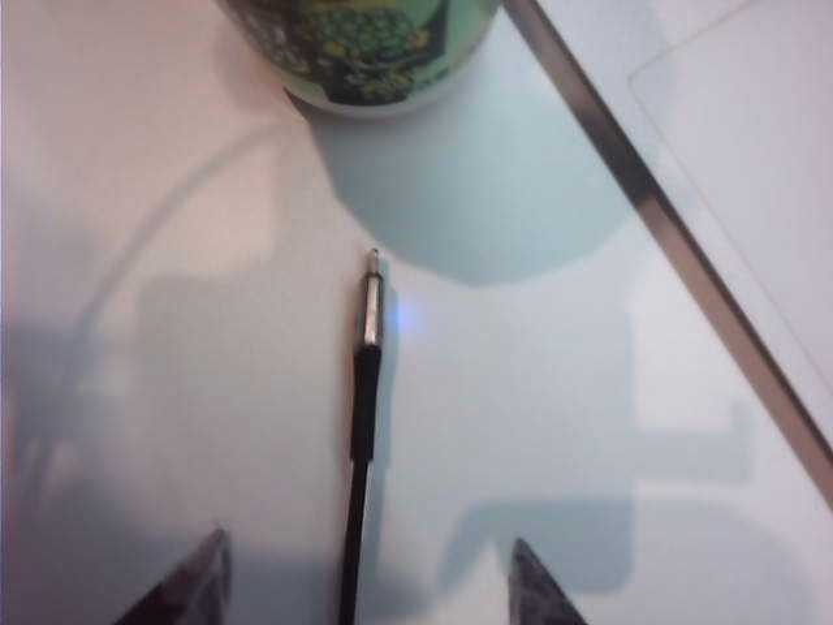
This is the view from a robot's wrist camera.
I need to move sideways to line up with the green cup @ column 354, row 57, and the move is 0.007 m to the left.
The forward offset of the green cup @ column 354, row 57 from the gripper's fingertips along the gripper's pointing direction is 0.069 m.
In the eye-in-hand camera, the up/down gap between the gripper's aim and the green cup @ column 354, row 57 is 0.062 m up.
